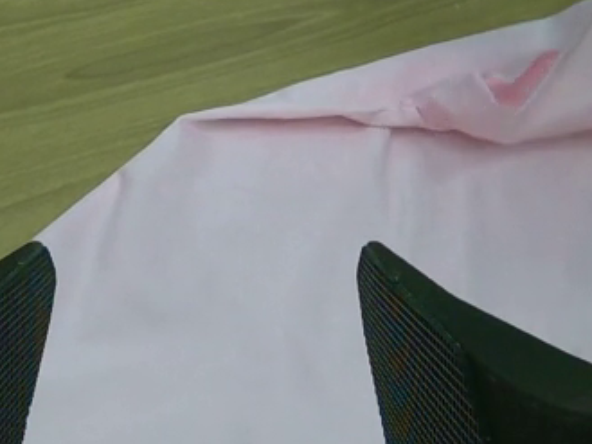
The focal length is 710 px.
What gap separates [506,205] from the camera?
0.441 metres

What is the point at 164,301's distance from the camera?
0.371 meters

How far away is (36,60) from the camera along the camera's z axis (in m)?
0.403

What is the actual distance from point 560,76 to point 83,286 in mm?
292

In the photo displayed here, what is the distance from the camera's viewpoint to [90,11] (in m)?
0.422

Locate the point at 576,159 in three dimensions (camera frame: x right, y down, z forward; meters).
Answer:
(0.178, -0.041, 0.465)

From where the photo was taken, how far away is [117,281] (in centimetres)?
36.9

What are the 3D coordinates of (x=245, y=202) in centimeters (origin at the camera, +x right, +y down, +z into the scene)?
(-2.9, -1.2, 40.1)

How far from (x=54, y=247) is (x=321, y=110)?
0.582 feet

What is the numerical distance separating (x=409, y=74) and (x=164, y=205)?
184 mm

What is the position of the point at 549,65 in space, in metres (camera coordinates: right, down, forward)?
(0.154, -0.096, 0.439)

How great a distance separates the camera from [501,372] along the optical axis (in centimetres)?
8.4

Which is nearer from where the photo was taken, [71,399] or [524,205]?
[71,399]

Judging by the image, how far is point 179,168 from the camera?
1.308 ft

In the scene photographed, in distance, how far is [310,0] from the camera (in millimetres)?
462

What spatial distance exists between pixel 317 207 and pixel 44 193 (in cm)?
15.4

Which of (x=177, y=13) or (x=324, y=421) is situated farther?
(x=177, y=13)

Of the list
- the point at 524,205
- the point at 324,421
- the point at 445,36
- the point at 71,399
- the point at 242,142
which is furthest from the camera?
the point at 445,36

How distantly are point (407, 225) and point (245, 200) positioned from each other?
9.6 cm

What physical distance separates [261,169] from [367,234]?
0.235 feet

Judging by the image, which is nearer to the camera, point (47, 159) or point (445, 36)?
point (47, 159)

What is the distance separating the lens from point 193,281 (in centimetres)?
37.8

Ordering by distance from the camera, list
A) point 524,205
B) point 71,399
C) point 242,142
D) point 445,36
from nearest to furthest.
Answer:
point 71,399 → point 242,142 → point 524,205 → point 445,36
